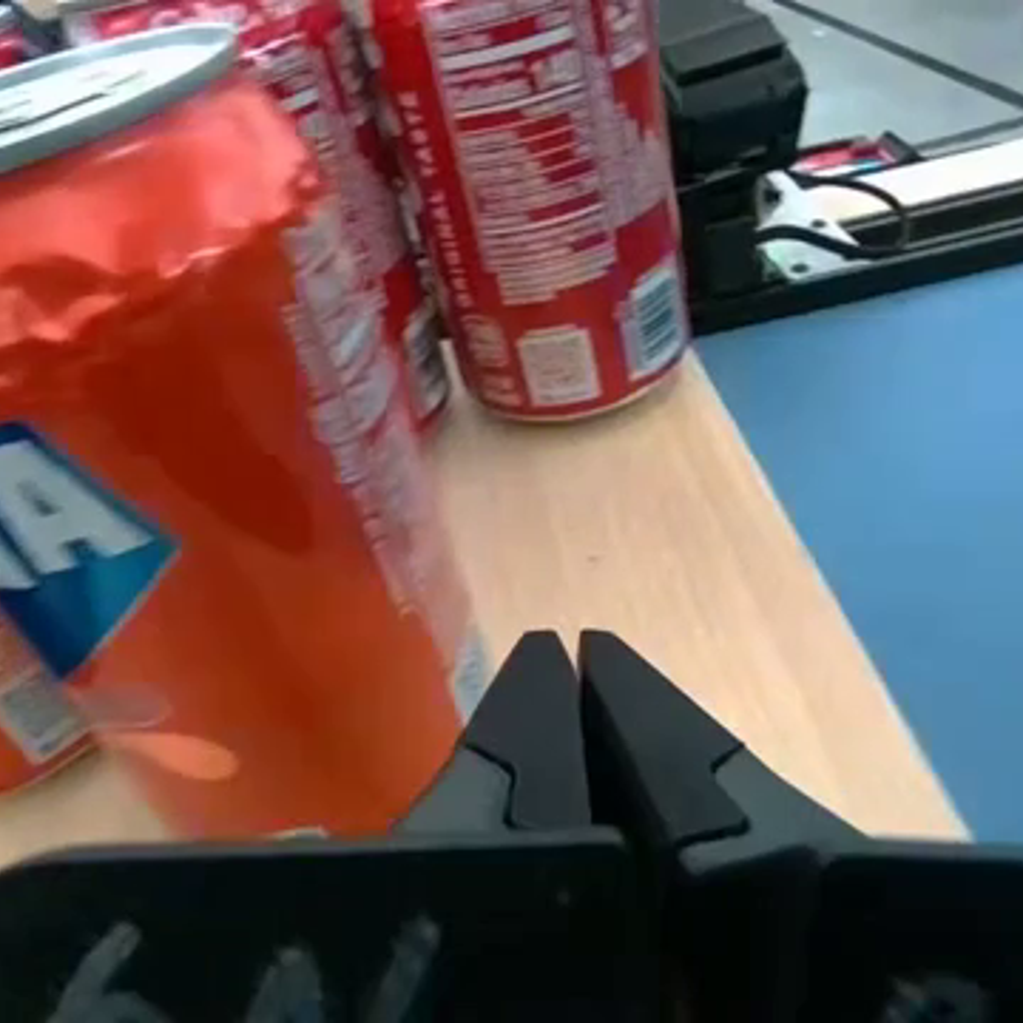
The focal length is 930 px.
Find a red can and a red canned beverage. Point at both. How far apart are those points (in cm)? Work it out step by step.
Red can: pixel (518, 83), depth ≈ 18.5 cm
Red canned beverage: pixel (109, 359), depth ≈ 9.1 cm
Difference across the image ≈ 8.4 cm
Depth difference = 18.5 - 9.1 = 9.4 cm
Straight-line distance = sqrt(difference across the image^2 + depth difference^2) = sqrt(8.4^2 + 9.4^2) = 12.6 cm
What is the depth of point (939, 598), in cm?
36.3
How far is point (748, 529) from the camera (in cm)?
20.2
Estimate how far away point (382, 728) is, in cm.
13.5
